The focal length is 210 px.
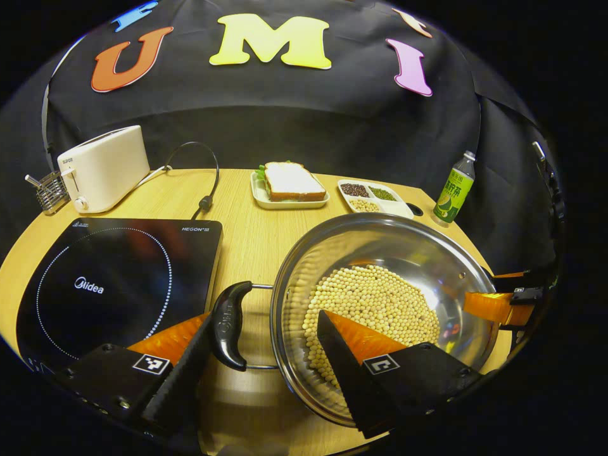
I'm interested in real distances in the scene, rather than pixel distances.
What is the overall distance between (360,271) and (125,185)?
1.532ft

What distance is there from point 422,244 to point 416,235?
0.062ft

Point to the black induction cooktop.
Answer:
(116,285)

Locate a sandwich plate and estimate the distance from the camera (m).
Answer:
(291,187), 0.348 m

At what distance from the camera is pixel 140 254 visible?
15.4 cm

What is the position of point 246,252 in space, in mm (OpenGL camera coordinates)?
(-74, -36, -255)

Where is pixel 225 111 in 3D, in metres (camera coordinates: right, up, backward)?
(-0.190, 0.353, -0.420)

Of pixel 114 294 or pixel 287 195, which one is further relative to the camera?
pixel 287 195

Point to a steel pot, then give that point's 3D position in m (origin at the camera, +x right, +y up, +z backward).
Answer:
(376,244), at (0.094, -0.024, -0.249)

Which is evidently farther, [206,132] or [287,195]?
[206,132]

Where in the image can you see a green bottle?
[455, 196]

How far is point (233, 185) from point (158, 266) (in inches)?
11.29

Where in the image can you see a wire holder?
(50,190)

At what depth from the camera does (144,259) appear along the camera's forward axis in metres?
0.15

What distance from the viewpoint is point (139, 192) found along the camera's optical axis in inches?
12.74

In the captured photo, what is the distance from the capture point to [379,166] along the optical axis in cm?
61.2

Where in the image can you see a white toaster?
[103, 168]

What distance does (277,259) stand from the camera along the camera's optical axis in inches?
10.07

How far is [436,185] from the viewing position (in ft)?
2.19

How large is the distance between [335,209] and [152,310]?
336 mm

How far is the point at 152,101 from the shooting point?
329 millimetres

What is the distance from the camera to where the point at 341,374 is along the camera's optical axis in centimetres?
8.6

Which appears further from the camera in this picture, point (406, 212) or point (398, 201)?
point (398, 201)
